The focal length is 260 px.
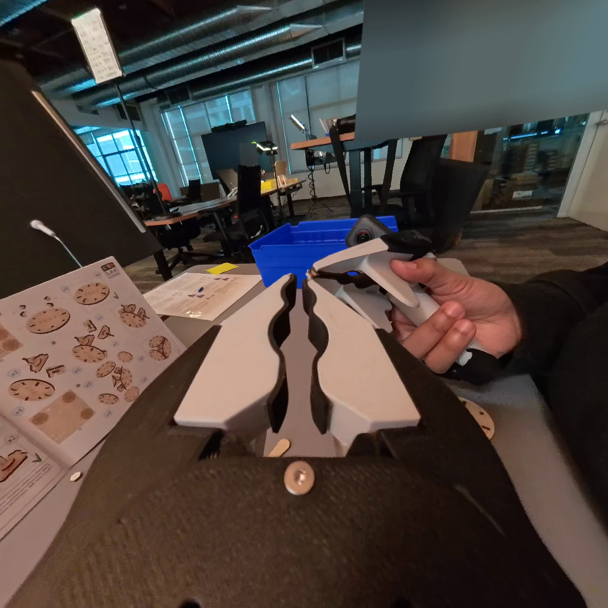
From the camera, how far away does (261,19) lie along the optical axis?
11.672 ft

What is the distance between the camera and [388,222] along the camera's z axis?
608mm

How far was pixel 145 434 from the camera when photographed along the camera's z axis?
0.200ft

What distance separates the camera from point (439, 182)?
214.2 centimetres

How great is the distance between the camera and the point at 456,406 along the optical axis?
68 mm

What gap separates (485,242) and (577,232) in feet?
2.865

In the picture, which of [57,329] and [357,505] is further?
[57,329]

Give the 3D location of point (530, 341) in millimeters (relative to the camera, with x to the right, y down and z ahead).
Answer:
(192, 31, 215)

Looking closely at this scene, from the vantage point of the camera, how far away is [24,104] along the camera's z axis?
330 millimetres

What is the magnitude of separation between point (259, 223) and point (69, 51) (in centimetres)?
459.8

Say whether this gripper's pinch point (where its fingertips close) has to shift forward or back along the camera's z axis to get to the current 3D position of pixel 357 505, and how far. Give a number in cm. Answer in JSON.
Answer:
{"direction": "back", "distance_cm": 10.6}

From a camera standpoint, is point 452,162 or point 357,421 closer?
point 357,421

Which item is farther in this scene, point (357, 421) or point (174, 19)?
point (174, 19)

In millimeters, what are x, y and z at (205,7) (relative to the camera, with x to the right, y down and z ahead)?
(-1358, -4083, 3512)

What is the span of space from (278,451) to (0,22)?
500.7 centimetres

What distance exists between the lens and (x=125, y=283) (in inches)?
13.69

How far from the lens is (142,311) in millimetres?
358

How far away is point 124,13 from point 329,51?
3207 millimetres

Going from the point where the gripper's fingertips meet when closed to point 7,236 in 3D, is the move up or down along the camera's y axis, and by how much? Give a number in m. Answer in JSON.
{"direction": "up", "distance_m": 0.058}

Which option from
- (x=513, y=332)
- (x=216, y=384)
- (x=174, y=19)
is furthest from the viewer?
(x=174, y=19)

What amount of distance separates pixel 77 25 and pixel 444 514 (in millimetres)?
2824

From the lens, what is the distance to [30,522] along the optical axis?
8.54 inches

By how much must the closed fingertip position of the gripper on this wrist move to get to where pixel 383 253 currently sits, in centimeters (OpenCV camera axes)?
(5.9, -2.3, 3.4)

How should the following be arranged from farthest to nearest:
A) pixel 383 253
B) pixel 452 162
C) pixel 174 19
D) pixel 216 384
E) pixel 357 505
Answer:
pixel 174 19 → pixel 452 162 → pixel 383 253 → pixel 216 384 → pixel 357 505

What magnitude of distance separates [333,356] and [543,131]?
18.199 feet

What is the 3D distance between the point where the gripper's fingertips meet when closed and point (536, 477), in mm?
238

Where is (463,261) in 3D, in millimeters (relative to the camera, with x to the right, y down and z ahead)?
(1455, -389, 2327)
